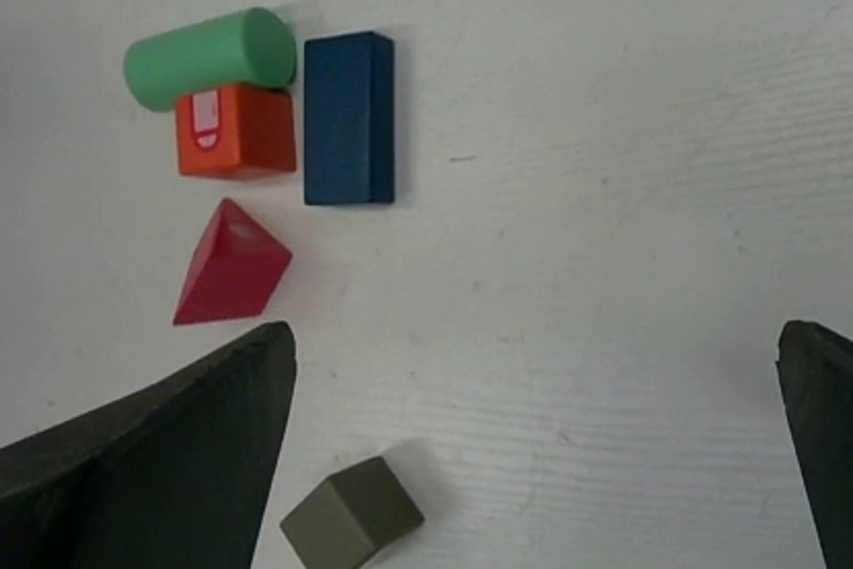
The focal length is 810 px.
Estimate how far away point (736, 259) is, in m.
0.238
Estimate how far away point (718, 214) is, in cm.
24.0
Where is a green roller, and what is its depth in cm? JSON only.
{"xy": [212, 58], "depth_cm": 28.0}
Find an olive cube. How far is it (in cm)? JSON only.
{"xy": [354, 524], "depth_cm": 25.4}
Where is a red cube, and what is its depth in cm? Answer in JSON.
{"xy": [235, 132], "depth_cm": 27.5}
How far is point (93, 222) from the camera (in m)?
0.343
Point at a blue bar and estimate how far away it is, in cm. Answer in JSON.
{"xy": [350, 118], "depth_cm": 27.5}
